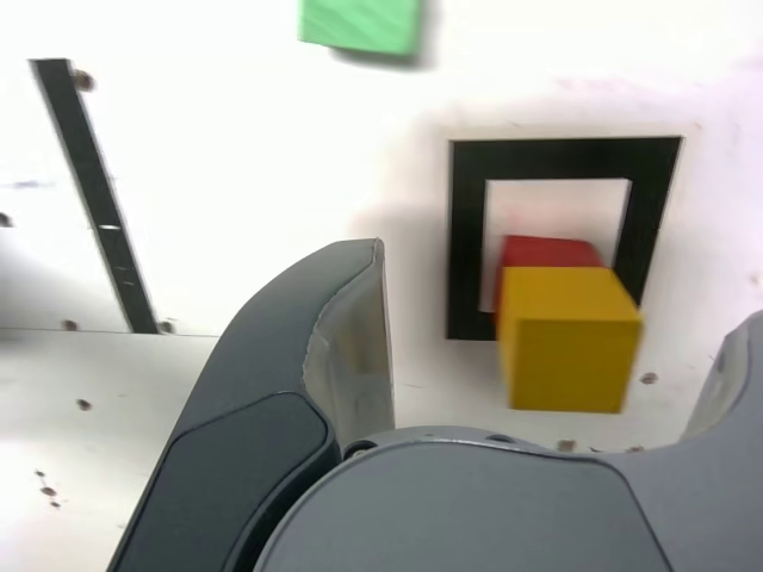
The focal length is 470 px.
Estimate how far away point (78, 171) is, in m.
0.234
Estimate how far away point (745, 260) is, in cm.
21.5
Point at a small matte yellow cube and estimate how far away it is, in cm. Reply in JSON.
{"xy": [568, 321], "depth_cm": 15.6}
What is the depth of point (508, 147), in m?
0.204
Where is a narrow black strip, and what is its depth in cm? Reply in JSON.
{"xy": [54, 72], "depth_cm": 21.2}
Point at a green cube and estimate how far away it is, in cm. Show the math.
Pixel: (383, 26)
Opposite edges: (301, 27), (419, 27)
Size in pixels = 419 - 301 = 118 px
Real size: about 3.9 cm
Depth = focal length * real size / size in pixels = 470 * 3.9 / 118 = 15.5 cm
